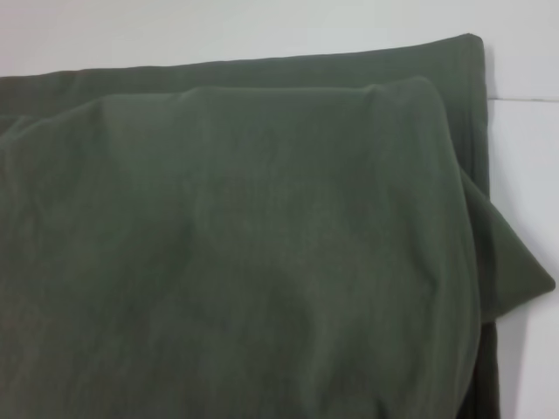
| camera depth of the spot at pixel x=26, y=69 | 0.406 m |
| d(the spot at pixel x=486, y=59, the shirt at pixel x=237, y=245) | 0.179 m |
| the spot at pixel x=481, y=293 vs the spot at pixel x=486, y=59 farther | the spot at pixel x=486, y=59 |
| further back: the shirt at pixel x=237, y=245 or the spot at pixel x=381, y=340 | the shirt at pixel x=237, y=245 |
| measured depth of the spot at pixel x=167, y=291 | 0.255 m |
